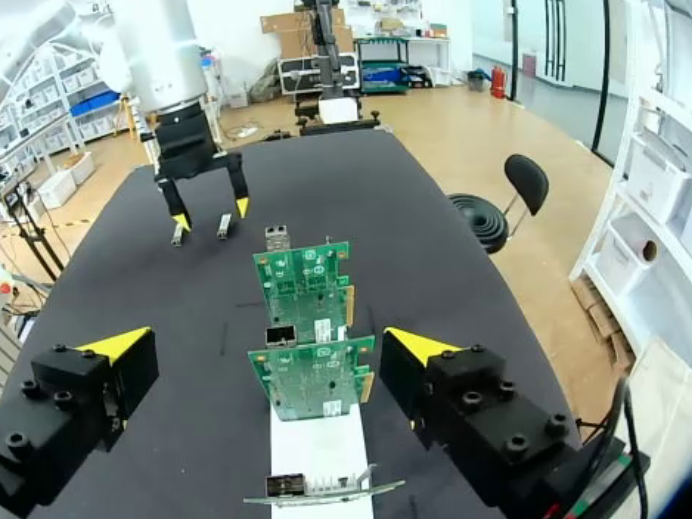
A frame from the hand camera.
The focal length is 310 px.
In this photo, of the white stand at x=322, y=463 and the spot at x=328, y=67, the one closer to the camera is the white stand at x=322, y=463.
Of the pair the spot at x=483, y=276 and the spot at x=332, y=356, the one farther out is the spot at x=483, y=276.
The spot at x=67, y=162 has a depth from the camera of 224.0 cm.
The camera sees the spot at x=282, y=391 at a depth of 18.6 cm.
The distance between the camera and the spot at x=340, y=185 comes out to 54.3 cm.
